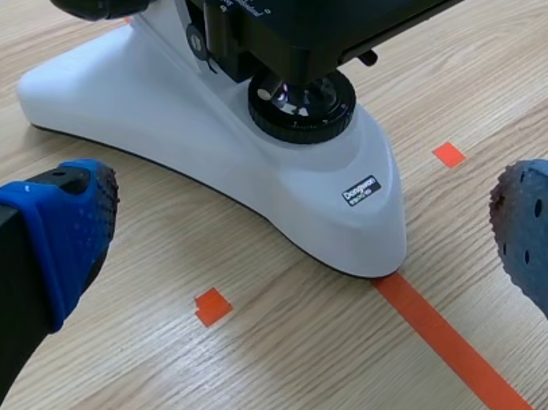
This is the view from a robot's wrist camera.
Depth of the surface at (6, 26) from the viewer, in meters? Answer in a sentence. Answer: The range from the camera to the surface at (6, 26) is 0.474 meters.
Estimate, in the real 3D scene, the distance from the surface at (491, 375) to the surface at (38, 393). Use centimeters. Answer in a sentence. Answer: The Euclidean distance from the surface at (491, 375) to the surface at (38, 393) measures 25.4 centimeters.
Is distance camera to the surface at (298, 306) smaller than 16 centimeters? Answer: no
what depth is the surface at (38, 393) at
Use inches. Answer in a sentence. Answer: The z-distance from the camera to the surface at (38, 393) is 11.4 inches.
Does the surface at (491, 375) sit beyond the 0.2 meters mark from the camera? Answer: yes
